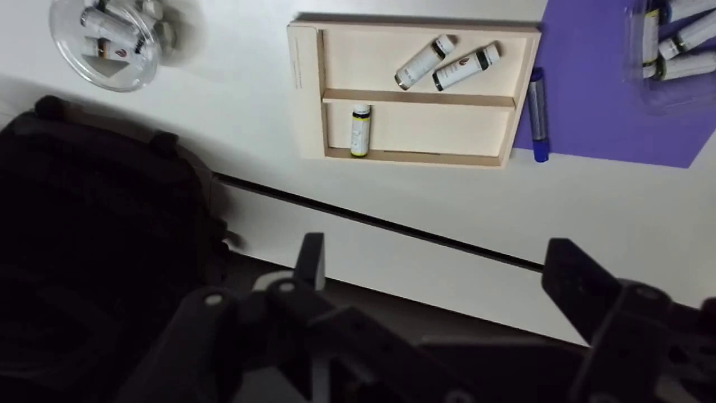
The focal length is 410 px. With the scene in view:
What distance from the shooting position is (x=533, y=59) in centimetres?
46.9

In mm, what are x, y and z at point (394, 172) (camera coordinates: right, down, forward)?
(51, -47, 620)

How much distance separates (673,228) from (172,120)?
777mm

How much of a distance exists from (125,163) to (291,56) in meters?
0.290

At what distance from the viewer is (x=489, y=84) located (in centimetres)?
51.5

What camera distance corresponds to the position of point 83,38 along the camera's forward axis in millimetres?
467

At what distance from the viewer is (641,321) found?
9.6 centimetres

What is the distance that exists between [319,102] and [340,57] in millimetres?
61

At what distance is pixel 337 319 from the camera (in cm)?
9.4

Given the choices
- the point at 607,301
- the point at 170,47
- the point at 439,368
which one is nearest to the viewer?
the point at 439,368

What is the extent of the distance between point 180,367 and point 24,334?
49.8 cm

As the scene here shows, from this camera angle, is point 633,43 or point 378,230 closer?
point 633,43

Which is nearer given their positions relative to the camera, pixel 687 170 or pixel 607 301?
pixel 607 301

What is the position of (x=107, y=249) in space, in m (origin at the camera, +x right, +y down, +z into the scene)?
(-0.323, 0.059, 0.526)

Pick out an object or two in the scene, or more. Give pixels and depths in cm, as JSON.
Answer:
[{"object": "blue-capped marker", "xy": [538, 114], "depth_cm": 51.9}]

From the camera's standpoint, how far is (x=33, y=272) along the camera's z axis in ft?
1.544

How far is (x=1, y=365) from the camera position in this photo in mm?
432

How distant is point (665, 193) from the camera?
599mm
